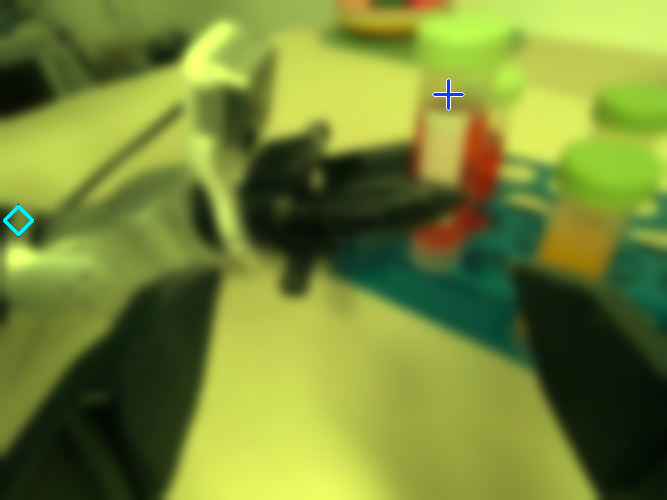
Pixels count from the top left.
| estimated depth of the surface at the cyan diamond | 0.205 m |
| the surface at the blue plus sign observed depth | 0.159 m |
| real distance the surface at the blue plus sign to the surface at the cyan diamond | 0.213 m |
